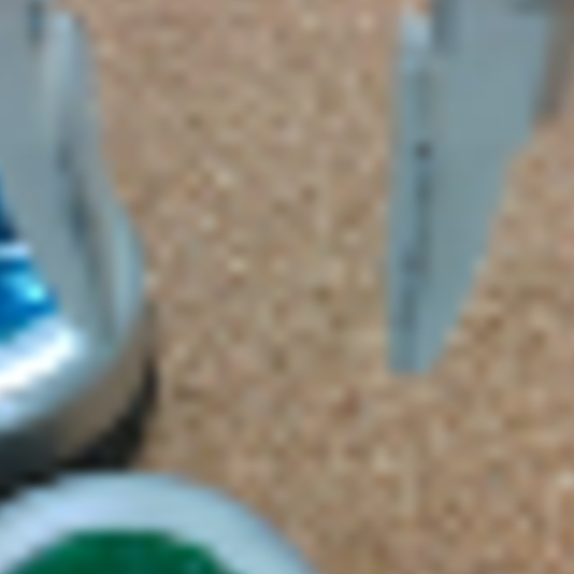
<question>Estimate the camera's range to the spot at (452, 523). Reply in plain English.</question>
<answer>Relative to the camera, the spot at (452, 523) sits at a depth of 27.0cm.</answer>
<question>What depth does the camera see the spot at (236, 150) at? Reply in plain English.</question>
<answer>The spot at (236, 150) sits 33.3cm from the camera.</answer>
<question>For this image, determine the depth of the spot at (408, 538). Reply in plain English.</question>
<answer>The range from the camera to the spot at (408, 538) is 26.8cm.</answer>
